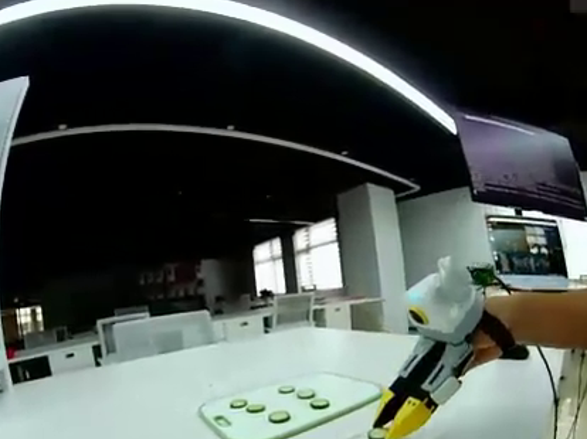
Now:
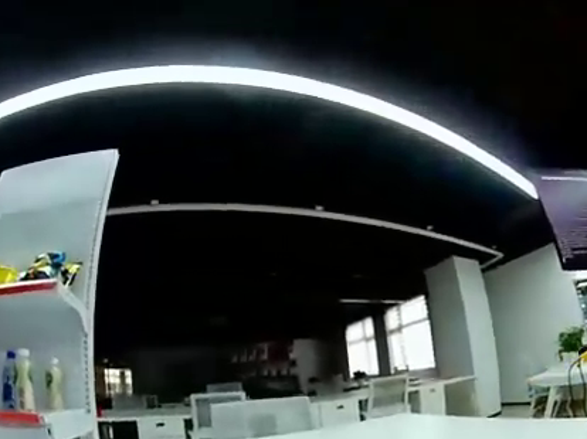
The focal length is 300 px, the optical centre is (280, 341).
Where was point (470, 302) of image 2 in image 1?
[381, 229]
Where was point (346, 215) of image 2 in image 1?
[259, 136]
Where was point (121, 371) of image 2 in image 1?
[32, 309]
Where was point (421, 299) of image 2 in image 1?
[331, 222]
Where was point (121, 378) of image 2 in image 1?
[32, 316]
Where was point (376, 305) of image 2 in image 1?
[285, 225]
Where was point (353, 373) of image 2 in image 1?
[260, 291]
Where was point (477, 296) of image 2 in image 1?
[389, 224]
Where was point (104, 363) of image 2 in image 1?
[14, 303]
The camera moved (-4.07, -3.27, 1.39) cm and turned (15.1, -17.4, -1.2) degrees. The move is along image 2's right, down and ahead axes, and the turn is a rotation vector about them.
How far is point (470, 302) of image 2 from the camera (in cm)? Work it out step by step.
Same point in image 1: (381, 229)
Lens distortion: too large to triangulate
Depth by eye ≈ 383.8 cm
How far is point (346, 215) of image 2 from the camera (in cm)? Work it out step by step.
Same point in image 1: (259, 136)
Lens distortion: too large to triangulate
Depth by eye ≈ 296.5 cm
